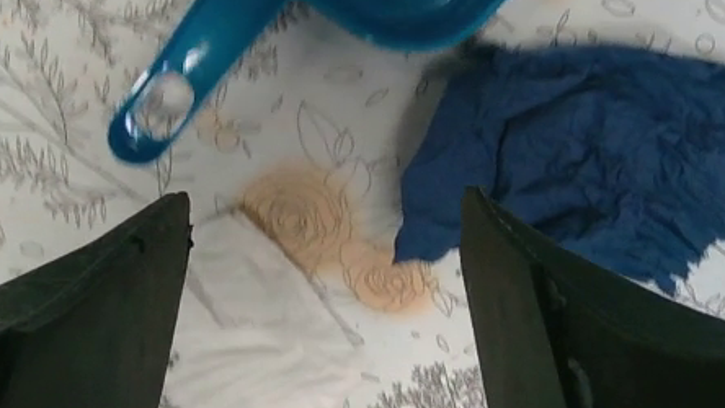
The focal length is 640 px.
### Figure out the distance from the fingertips to the dark blue scrap at pixel (636, 155).
Looks like 118 millimetres.

